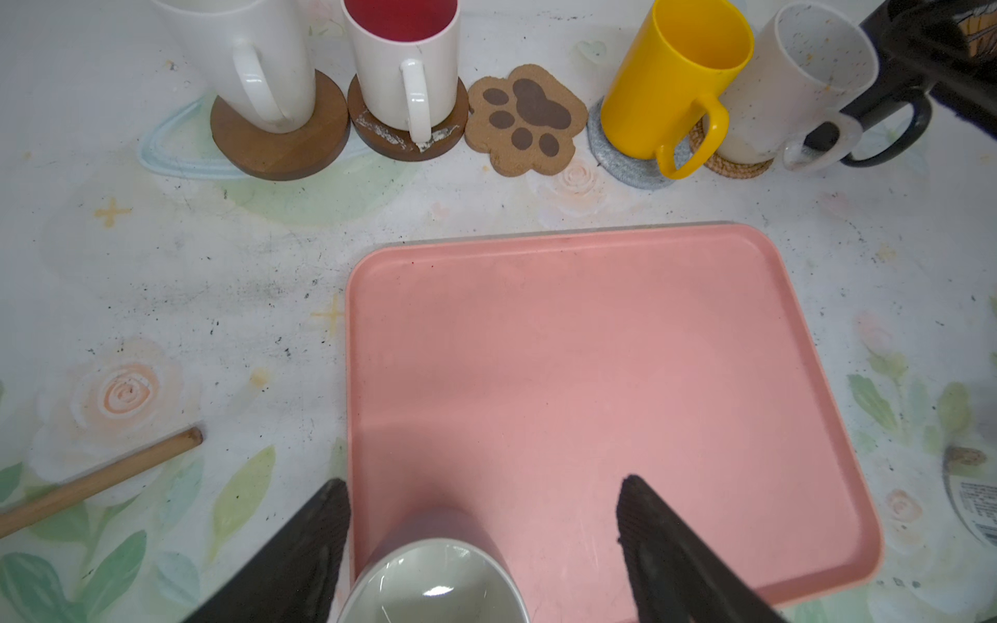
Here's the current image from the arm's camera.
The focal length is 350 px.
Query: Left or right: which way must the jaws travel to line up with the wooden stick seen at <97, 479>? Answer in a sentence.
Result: Pretty sure it's left.
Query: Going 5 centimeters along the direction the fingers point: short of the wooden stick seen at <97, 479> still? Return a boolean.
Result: True
